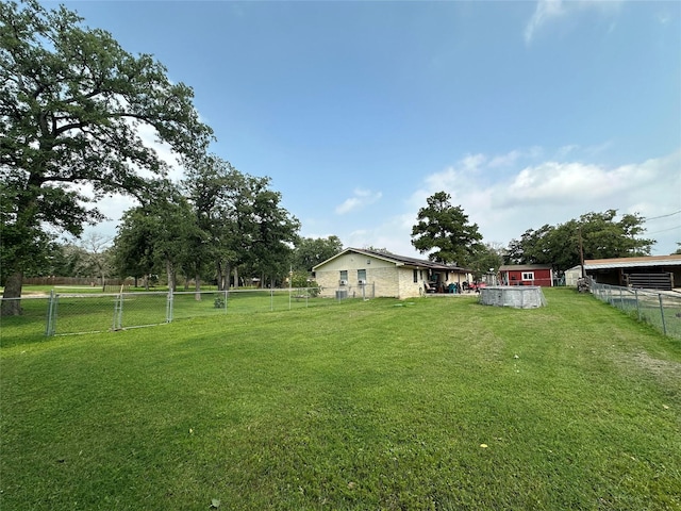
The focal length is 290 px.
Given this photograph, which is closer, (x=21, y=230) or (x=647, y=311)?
(x=647, y=311)

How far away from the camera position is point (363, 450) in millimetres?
2717

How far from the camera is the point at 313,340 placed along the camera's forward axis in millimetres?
7355

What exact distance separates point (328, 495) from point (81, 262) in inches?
2477

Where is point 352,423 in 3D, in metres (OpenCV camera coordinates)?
(0.13, 1.84, 3.21)

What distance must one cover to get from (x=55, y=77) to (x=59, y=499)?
17.6m

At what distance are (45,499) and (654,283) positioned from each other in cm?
3466

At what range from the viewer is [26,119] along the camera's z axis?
41.0 ft

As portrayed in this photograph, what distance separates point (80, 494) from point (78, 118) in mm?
16816

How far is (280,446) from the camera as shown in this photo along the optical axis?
2814mm

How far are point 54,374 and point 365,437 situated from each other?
5.46m

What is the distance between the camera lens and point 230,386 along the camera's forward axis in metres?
4.30

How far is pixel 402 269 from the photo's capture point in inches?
816

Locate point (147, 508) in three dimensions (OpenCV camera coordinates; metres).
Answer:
(-1.38, 1.80, 2.08)

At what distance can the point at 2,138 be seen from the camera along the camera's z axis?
11.6 m

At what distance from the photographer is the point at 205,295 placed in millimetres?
28016

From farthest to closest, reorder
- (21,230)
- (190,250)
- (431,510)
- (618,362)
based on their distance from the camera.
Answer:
(190,250) → (21,230) → (618,362) → (431,510)

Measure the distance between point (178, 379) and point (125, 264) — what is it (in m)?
32.2

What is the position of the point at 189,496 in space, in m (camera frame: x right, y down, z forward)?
(-1.13, 1.82, 2.20)

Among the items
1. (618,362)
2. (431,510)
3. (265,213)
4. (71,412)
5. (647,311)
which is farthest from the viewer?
(265,213)

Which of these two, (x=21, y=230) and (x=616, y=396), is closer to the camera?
(x=616, y=396)

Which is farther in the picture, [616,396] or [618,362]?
[618,362]

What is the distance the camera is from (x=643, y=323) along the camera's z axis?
8805 mm
